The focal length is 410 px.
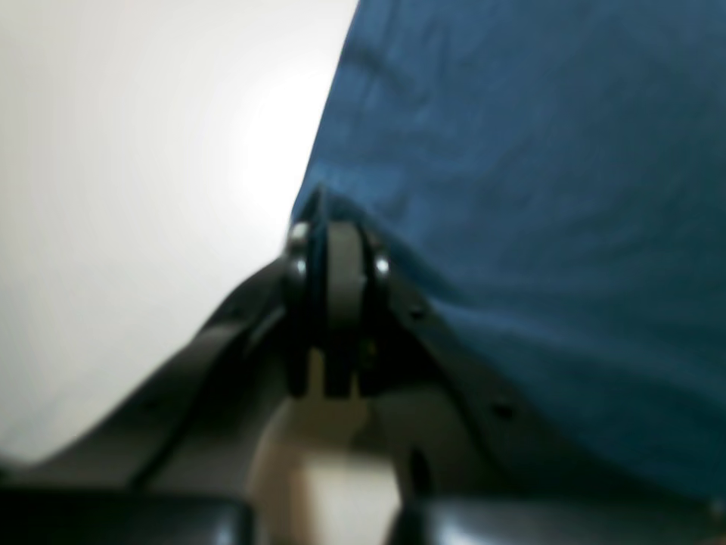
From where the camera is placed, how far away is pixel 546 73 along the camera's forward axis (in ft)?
0.67

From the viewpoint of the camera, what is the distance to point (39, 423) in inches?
5.79

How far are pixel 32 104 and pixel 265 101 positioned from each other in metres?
0.11

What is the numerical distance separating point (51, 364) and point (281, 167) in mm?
127

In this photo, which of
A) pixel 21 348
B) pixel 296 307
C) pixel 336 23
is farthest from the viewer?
pixel 336 23

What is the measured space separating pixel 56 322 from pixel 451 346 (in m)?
0.16

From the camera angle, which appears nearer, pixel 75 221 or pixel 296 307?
pixel 296 307

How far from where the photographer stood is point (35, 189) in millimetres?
168

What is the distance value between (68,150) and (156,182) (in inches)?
1.69

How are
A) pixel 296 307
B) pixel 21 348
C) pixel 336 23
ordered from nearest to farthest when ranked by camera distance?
pixel 296 307, pixel 21 348, pixel 336 23

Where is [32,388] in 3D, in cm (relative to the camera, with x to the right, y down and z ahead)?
(-13.0, 4.6, 14.9)

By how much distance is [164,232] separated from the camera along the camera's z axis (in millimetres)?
173

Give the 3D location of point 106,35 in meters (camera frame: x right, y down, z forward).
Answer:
(-0.126, -0.116, 0.191)

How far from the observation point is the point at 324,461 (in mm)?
159

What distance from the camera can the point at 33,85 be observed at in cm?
17.9

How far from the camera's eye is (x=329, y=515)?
154 millimetres

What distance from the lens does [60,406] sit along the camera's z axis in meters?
0.15

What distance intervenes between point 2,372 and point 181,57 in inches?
6.33

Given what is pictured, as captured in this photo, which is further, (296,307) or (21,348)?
(21,348)

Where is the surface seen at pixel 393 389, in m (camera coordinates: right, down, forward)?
(0.006, 0.026, 0.091)

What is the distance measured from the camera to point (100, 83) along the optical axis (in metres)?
0.18

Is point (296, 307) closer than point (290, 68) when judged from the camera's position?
Yes

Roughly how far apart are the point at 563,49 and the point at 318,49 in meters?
0.12
